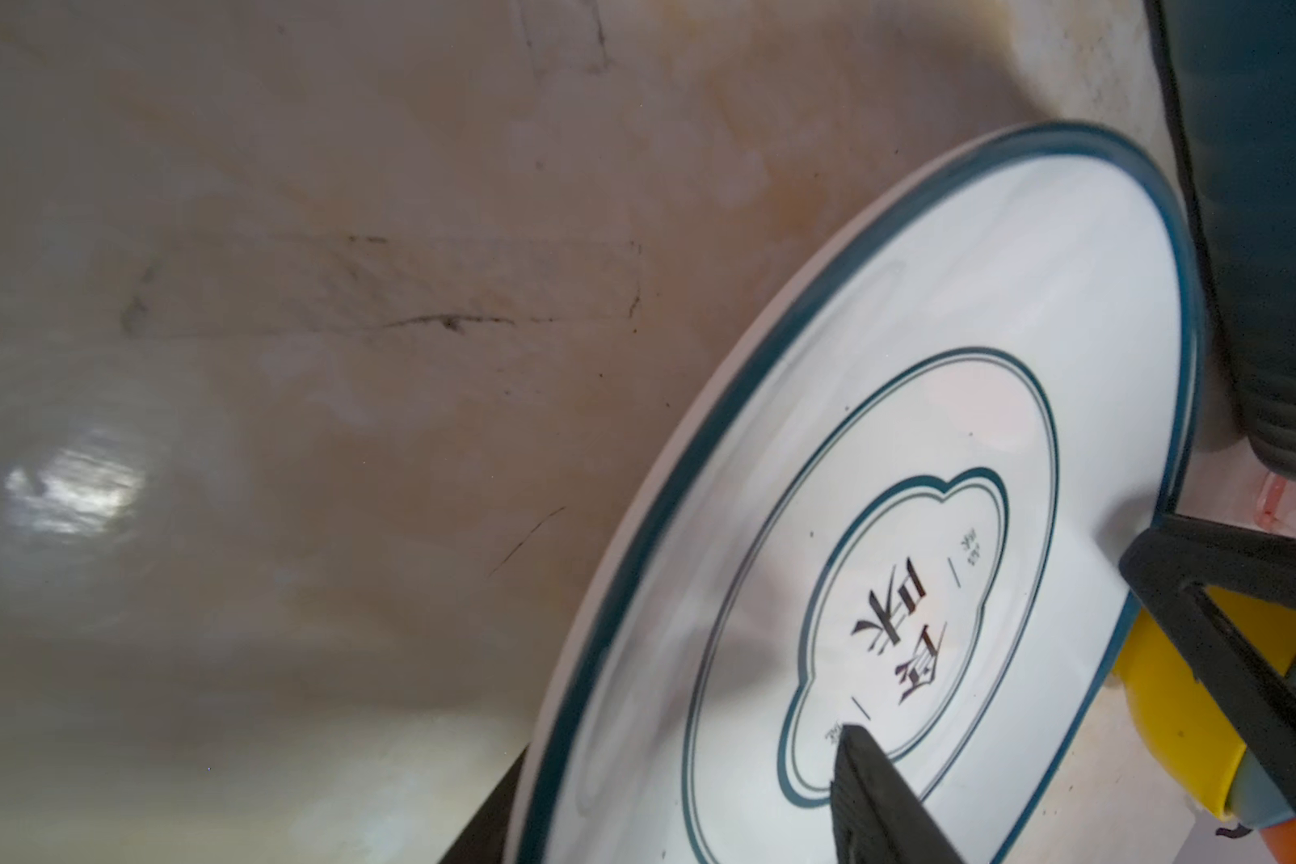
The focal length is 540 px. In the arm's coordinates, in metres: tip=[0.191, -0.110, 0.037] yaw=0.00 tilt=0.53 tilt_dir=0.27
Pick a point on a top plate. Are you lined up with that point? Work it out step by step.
Top plate: at (917, 465)
Where the gripper would land: (667, 733)
Offset right in the image ≈ 0.061 m
Offset up in the image ≈ 0.038 m
Image right, in the arm's axes = (cos(yaw), sin(yaw)) = (cos(0.00), sin(0.00)) = (1.000, 0.000)
Image up, in the arm's axes = (-sin(yaw), cos(yaw)) = (0.000, 1.000)
Move = offset right × image right + offset up × image up = 0.061 × (1.000, 0.000) + 0.038 × (0.000, 1.000) = (0.061, 0.038) m
Target = tip + move = (0.191, -0.110) + (0.061, 0.038) = (0.252, -0.072) m
Distance to move = √(0.061² + 0.038²) = 0.072 m
Lined up (within 0.02 m)? 0.072 ≥ 0.02, so no
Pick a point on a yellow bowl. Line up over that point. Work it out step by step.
Yellow bowl: at (1192, 737)
Where the gripper would land: (667, 733)
Offset right in the image ≈ 0.236 m
Offset up in the image ≈ -0.102 m
Image right, in the arm's axes = (cos(yaw), sin(yaw)) = (cos(0.00), sin(0.00)) = (1.000, 0.000)
Image up, in the arm's axes = (-sin(yaw), cos(yaw)) = (0.000, 1.000)
Move = offset right × image right + offset up × image up = 0.236 × (1.000, 0.000) + (-0.102) × (0.000, 1.000) = (0.236, -0.102) m
Target = tip + move = (0.191, -0.110) + (0.236, -0.102) = (0.427, -0.212) m
Distance to move = √(0.236² + (-0.102)²) = 0.257 m
Lined up before moving (within 0.02 m)? 0.257 ≥ 0.02, so no
